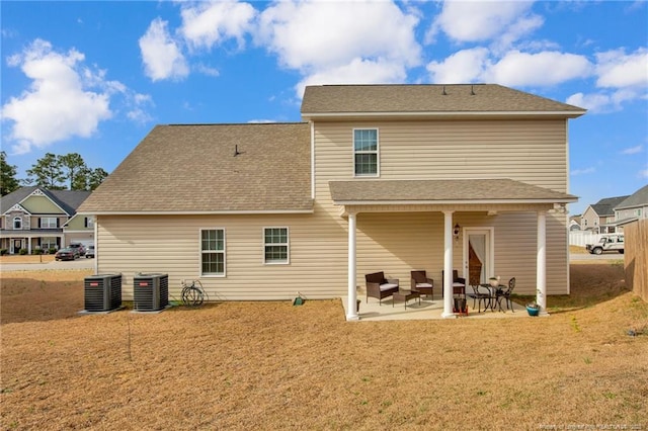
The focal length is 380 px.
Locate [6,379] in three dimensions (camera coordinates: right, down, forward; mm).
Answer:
(-5108, 2647, 6066)

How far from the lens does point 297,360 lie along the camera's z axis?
6.72 m

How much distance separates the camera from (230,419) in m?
4.57

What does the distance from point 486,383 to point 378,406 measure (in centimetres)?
172

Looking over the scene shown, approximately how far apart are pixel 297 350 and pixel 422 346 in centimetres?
246

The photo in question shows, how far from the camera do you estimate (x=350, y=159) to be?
12.7m

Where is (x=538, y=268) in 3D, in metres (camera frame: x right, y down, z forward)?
(5.80, 1.44, 10.21)

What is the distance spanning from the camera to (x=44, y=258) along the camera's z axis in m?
37.9

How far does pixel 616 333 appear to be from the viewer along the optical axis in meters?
7.56

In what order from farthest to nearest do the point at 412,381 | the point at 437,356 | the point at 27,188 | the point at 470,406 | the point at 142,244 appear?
the point at 27,188
the point at 142,244
the point at 437,356
the point at 412,381
the point at 470,406

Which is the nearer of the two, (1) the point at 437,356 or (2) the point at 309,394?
(2) the point at 309,394

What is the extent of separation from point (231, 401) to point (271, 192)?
844 cm

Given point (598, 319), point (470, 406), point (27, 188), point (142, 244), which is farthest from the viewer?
point (27, 188)

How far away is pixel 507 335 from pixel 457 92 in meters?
9.49

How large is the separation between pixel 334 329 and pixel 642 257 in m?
8.21

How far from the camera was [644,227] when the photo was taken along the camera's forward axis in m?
9.68

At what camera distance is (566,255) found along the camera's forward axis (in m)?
12.6

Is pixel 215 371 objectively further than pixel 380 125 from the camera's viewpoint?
No

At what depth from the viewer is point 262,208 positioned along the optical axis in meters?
12.3

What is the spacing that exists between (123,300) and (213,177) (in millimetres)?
5131

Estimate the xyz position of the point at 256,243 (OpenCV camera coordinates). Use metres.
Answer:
(-2.25, 0.93, 12.59)

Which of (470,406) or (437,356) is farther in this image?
(437,356)

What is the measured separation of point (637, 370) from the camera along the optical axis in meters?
5.43
